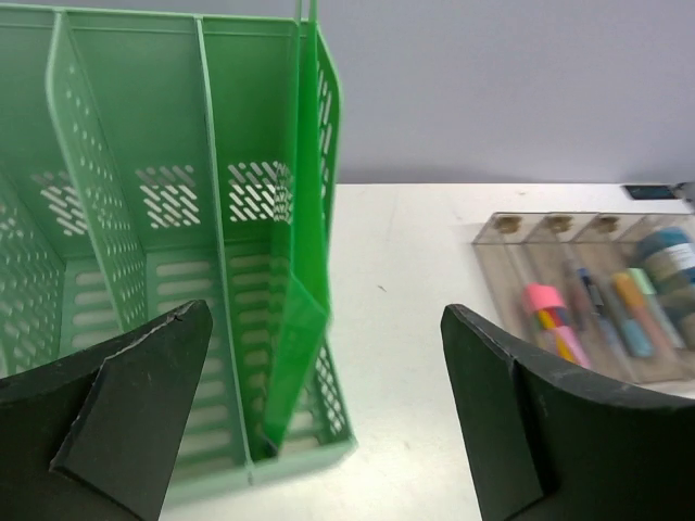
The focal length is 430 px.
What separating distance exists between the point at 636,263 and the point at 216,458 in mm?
605

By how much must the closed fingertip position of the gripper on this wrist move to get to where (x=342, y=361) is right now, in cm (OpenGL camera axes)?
(0.9, -8.8, -31.0)

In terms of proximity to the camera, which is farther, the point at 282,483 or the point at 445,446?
the point at 445,446

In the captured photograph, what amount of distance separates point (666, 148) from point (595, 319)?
349 millimetres

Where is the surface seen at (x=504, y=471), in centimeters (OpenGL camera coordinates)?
(3.7, -4.6, -9.4)

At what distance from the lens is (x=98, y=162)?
1.026 ft

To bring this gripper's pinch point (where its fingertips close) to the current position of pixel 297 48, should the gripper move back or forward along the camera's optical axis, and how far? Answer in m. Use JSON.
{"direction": "forward", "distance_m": 0.134}

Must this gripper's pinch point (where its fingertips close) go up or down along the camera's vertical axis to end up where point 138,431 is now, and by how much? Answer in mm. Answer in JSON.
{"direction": "down", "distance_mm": 23}

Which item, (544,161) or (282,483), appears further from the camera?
(544,161)

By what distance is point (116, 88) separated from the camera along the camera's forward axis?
306mm

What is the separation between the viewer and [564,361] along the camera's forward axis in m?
0.093

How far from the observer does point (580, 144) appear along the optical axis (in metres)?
0.634

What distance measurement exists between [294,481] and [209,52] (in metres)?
0.361

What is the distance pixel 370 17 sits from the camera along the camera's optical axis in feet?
1.378

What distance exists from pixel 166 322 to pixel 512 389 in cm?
9.1

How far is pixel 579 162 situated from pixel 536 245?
7.13 inches

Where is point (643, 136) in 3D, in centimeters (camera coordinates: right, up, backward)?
(46.4, 19.6, -64.3)

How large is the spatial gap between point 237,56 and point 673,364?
0.606 m

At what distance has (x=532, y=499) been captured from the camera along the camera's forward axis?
0.080 meters

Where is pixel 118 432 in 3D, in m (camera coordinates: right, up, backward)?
(-0.048, -0.037, -0.092)

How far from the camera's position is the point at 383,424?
0.429 m

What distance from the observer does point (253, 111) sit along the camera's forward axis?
13.80 inches

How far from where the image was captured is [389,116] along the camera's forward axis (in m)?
0.529

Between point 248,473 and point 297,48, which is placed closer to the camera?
point 297,48

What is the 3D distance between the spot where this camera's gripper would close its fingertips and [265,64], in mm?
243

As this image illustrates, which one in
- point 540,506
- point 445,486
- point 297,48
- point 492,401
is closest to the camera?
point 540,506

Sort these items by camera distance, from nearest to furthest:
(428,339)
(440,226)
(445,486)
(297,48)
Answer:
(297,48), (445,486), (428,339), (440,226)
